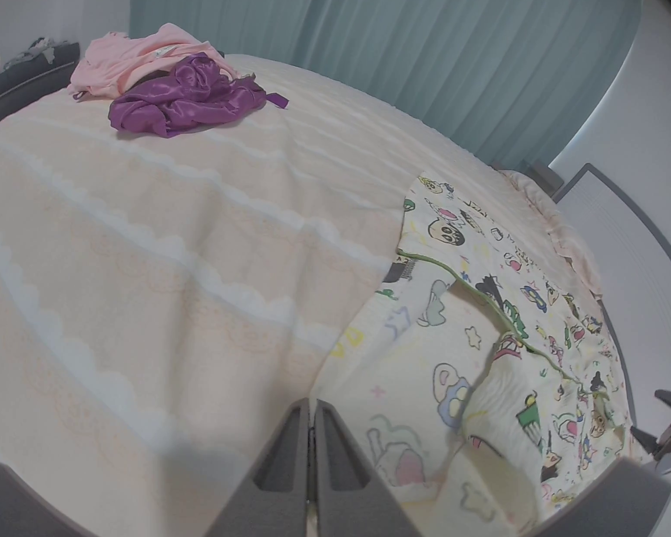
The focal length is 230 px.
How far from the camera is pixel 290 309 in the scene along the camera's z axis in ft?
0.395

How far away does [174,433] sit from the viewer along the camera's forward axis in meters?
0.062

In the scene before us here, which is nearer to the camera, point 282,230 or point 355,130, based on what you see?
point 282,230

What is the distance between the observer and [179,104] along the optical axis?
0.180m

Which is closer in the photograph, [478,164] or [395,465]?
[395,465]

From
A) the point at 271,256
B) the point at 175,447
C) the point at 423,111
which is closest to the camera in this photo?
the point at 175,447

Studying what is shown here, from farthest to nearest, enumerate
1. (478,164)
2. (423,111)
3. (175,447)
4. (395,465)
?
(423,111)
(478,164)
(395,465)
(175,447)

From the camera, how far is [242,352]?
0.096 m

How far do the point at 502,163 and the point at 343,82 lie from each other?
118.1 cm

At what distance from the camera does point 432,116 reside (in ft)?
3.946

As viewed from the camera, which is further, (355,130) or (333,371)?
(355,130)

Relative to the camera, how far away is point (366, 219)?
201mm

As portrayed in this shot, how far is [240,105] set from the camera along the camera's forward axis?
0.826 ft

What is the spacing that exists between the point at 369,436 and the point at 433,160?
531mm

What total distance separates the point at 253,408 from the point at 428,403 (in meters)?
0.098

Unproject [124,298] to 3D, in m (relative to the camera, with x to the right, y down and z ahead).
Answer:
(-0.107, 0.013, 0.085)

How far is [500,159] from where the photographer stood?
1302mm

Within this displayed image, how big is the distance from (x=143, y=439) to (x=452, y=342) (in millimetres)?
191

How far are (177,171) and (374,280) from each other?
0.186 metres

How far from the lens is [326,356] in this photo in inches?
4.39

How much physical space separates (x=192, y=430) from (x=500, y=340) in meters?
0.234

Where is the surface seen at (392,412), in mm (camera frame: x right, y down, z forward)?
(32, 74, 103)

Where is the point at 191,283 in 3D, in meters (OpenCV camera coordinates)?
(-0.077, 0.007, 0.106)
